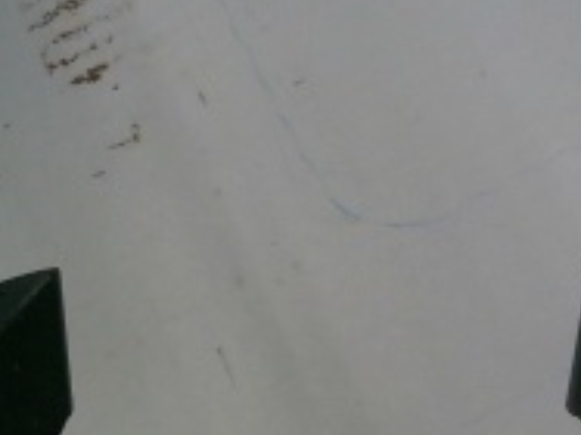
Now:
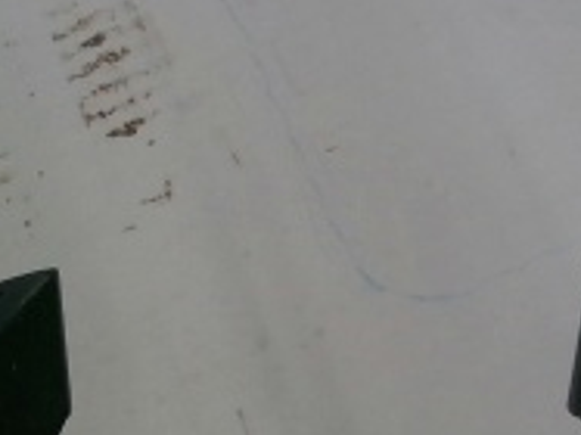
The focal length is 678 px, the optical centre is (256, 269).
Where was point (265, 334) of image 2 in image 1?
[241, 270]
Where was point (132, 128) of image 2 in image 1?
[95, 75]
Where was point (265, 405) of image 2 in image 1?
[245, 341]
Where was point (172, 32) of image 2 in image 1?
out of view
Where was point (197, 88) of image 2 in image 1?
[159, 30]
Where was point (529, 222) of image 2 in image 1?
[504, 143]
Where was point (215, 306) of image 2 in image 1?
[190, 246]
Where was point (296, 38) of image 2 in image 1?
out of view
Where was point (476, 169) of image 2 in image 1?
[448, 93]
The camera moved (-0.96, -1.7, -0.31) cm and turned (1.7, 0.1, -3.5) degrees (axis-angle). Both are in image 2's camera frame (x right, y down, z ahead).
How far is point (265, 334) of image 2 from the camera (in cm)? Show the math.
Match in image 1: (241, 270)
Lens distortion: small
With the camera's turn undone = (241, 270) rotated by (-1.7, -0.1, 3.5) degrees = (239, 289)
Parallax in y = 289 - 334 = -45 px
Pixels from centre = 289 - 269 = 20 px
Depth = (focal length * move down - pixels from centre * move ahead) / parallax = (678 * (-1.7) - 20 * (-0.31)) / (-45) = (-1152.6 - (-6.2)) / (-45) = -1146.4 / (-45) = 25.5 cm
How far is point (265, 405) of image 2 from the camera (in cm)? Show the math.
Match in image 1: (245, 341)
Lens distortion: small
With the camera's turn undone = (245, 341) rotated by (-1.7, -0.1, 3.5) degrees = (239, 361)
Parallax in y = 361 - 405 = -44 px
Pixels from centre = 361 - 269 = 92 px
Depth = (focal length * move down - pixels from centre * move ahead) / parallax = (678 * (-1.7) - 92 * (-0.31)) / (-44) = (-1152.6 - (-28.52)) / (-44) = -1124.08 / (-44) = 25.5 cm
